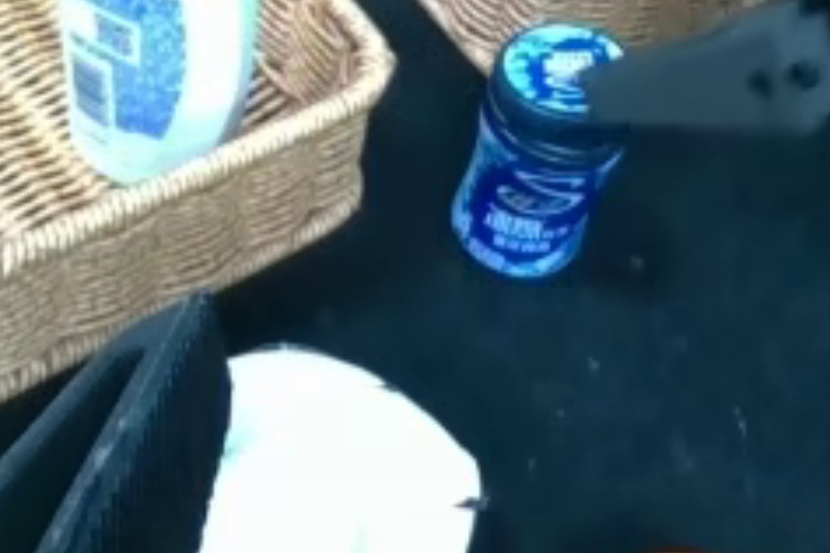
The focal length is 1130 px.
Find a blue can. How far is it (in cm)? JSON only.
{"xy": [544, 155], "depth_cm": 35.9}
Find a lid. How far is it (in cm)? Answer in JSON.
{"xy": [323, 540], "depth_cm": 32.3}
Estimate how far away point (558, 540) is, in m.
0.36
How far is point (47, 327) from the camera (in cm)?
32.8
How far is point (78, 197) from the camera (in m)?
0.37
